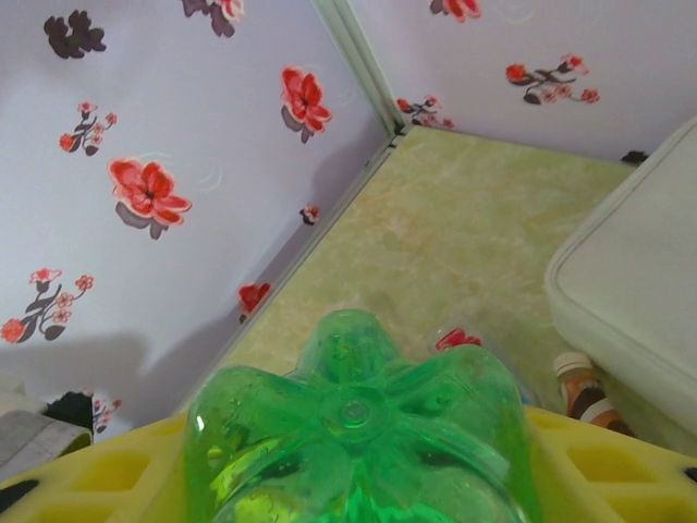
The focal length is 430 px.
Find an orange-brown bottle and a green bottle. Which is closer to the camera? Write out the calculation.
Orange-brown bottle: pixel (589, 405), depth ≈ 35.8 cm
Green bottle: pixel (366, 436), depth ≈ 7.0 cm
Comparison: 7.0 < 35.8
Answer: green bottle
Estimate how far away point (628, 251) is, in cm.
36.4
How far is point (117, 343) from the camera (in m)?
0.604
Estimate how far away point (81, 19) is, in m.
0.454
